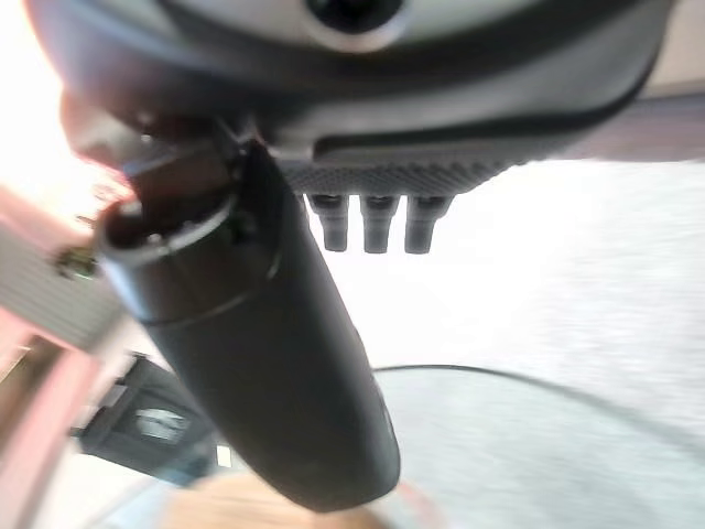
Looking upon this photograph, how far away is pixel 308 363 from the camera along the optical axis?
0.227 feet

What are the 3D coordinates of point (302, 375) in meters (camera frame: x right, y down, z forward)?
(-0.011, 0.021, 0.069)

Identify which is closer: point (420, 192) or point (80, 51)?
point (80, 51)

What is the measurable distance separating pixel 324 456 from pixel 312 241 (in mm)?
54

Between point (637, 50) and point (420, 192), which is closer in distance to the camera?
point (637, 50)

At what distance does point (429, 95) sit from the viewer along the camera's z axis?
4.8cm

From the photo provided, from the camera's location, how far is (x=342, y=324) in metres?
0.076

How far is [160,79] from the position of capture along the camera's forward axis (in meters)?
0.048

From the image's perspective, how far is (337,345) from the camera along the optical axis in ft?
0.244

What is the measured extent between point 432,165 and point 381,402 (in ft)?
0.214

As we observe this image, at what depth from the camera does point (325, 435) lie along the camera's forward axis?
0.080 m

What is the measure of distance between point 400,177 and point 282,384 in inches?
2.18

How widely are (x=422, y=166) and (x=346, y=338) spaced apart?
4.1cm

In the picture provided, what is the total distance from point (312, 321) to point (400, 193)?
0.049 meters

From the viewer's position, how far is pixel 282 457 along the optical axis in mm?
78

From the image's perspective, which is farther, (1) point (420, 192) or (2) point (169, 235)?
(1) point (420, 192)

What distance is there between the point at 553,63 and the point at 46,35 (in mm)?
68

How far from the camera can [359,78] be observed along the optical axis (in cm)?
4.8

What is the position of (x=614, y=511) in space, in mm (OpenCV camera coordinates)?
(176, 161, 221)

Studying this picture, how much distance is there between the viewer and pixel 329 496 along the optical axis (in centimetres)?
9.1

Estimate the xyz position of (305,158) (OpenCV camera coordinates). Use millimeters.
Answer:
(-9, -22, 62)
